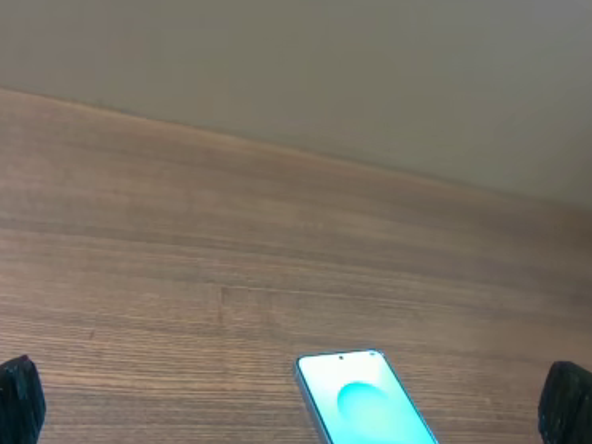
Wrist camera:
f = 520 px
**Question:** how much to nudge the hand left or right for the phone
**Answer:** Right by 49 millimetres

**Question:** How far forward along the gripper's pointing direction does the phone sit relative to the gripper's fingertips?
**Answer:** Approximately 138 millimetres

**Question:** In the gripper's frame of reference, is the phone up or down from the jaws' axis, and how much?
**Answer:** Down by 186 millimetres

